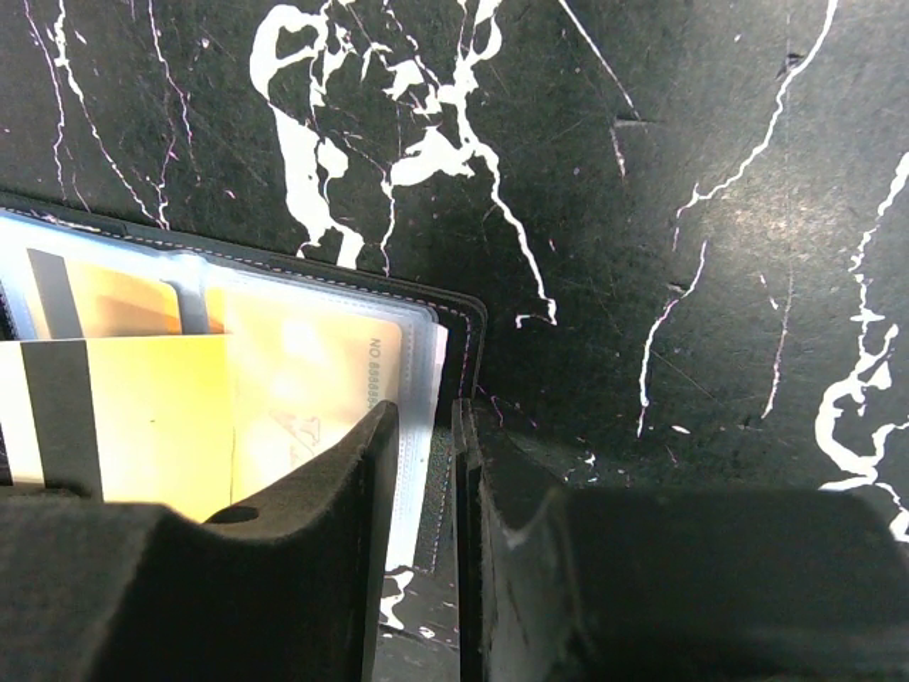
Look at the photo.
The forward offset of the gold credit card near (314, 365) from the gripper's fingertips along the gripper's axis is 1.1 cm.
The card holder near (225, 263) sits 6.5 cm from the gripper's fingertips.
The gold credit card near (314, 365) is positioned to the gripper's left.
